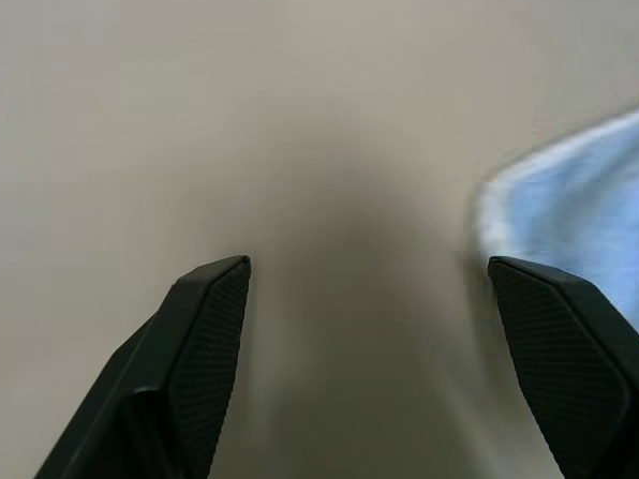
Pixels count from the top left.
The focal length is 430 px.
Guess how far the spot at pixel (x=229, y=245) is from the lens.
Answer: Roughly 109 mm from the viewpoint.
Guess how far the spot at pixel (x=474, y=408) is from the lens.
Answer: Roughly 97 mm from the viewpoint.
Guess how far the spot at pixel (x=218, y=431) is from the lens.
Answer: Roughly 76 mm from the viewpoint.
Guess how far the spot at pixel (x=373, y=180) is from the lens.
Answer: Roughly 117 mm from the viewpoint.
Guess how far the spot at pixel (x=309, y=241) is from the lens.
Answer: Roughly 111 mm from the viewpoint.
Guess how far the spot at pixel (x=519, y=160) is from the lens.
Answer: Roughly 117 mm from the viewpoint.
